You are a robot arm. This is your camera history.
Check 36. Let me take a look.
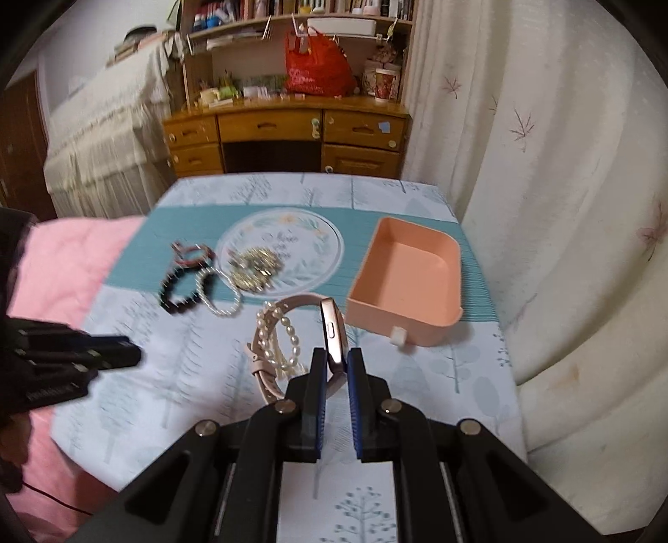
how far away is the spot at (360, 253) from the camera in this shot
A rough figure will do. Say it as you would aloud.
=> Four hundred millimetres.
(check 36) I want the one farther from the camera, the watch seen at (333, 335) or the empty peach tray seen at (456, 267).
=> The empty peach tray.
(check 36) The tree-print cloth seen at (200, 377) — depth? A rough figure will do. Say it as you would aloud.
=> Two hundred fifty-four millimetres.
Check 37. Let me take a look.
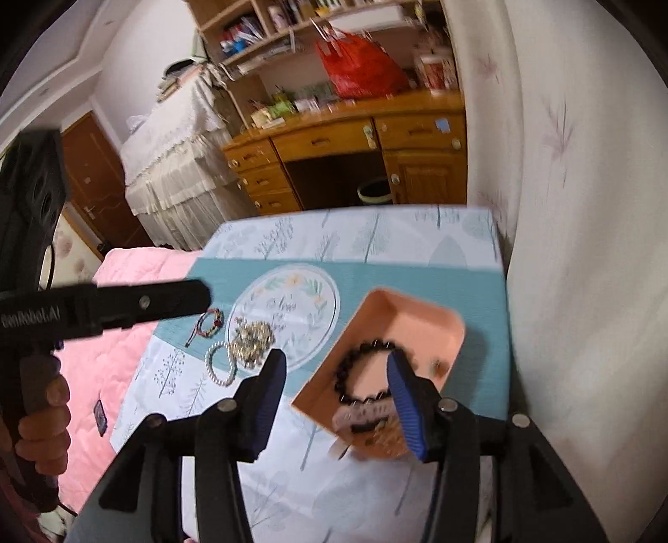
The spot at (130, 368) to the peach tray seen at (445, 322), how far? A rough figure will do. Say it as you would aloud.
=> Nine hundred nineteen millimetres.
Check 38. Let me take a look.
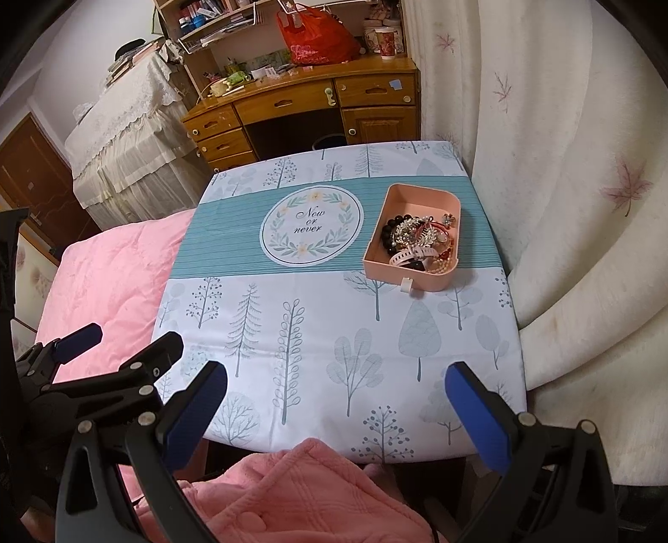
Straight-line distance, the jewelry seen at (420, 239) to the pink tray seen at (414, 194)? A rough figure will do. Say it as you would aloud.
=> One hundred five millimetres.
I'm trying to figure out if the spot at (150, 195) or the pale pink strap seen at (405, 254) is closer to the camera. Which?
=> The pale pink strap seen at (405, 254).
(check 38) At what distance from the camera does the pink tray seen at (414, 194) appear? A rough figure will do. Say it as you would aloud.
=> Four hundred forty-two millimetres.
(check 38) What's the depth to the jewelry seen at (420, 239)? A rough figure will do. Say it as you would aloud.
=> Three hundred eighty-nine millimetres.
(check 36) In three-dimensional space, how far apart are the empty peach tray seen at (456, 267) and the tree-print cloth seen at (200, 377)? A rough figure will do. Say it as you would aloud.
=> Three hundred sixty-three millimetres.
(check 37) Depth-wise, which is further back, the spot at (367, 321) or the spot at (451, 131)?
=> The spot at (451, 131).
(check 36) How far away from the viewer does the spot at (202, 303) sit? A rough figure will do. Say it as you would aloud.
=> Three hundred twenty-four millimetres.
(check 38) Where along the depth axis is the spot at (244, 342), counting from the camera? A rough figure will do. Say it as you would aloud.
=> Three hundred eighty-eight millimetres.
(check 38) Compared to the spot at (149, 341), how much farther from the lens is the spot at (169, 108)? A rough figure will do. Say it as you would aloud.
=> Four hundred sixty-seven millimetres.
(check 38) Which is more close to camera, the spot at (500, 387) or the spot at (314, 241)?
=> The spot at (500, 387).
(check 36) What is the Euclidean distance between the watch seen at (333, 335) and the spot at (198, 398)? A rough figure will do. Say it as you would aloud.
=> Two hundred thirteen millimetres.
